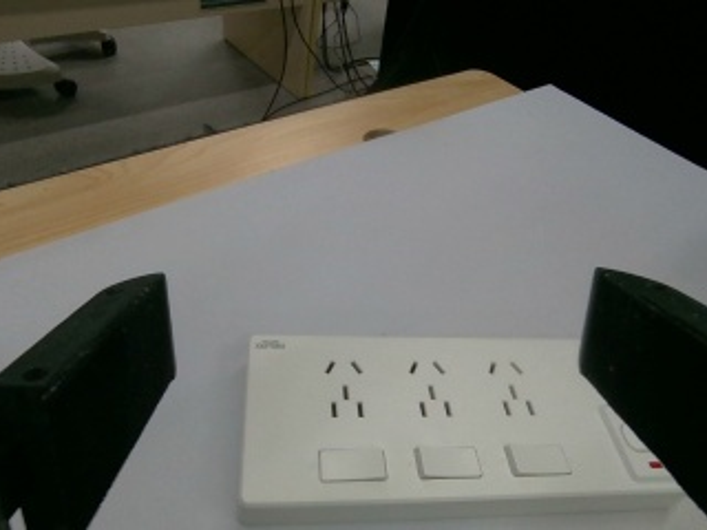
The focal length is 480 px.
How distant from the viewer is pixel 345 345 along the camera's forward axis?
0.255 m

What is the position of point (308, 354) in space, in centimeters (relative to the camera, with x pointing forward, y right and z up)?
(24.7, -2.4, -4.6)

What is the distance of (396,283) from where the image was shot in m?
0.326

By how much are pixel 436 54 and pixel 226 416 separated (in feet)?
3.491

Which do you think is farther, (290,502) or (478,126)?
(478,126)

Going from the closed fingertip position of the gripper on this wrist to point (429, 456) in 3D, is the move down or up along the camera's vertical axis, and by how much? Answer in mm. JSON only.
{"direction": "down", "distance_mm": 79}

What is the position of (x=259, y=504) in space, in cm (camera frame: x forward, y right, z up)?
(19.5, -3.9, -9.9)

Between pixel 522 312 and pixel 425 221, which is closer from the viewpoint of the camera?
pixel 522 312

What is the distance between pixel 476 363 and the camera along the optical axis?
0.855 ft

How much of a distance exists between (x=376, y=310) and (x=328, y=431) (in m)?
0.103

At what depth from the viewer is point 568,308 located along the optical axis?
336mm

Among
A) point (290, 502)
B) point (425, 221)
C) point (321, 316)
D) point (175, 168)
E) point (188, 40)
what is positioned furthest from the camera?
point (188, 40)

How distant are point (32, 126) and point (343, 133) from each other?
1.327 meters

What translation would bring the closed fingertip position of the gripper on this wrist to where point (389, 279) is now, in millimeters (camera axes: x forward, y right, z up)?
(214, 21, -2)

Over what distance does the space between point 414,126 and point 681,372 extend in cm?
46.6

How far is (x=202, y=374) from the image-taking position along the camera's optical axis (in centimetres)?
25.6

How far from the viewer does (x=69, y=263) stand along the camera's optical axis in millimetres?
292

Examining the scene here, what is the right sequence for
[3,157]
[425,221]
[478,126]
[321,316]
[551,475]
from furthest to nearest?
1. [3,157]
2. [478,126]
3. [425,221]
4. [321,316]
5. [551,475]

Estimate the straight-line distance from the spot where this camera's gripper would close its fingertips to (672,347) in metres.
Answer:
0.059

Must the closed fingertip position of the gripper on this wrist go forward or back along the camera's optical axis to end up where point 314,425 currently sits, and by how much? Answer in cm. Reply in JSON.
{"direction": "forward", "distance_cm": 10.7}

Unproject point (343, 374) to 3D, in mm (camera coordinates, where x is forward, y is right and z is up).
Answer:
(243, -5, -55)

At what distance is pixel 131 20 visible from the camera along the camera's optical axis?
3.904 feet

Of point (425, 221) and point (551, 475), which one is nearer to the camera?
point (551, 475)

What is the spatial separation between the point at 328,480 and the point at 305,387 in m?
0.045

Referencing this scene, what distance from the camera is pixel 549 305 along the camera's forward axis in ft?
1.096

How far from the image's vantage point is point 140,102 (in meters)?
1.543

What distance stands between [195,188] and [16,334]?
0.593 feet
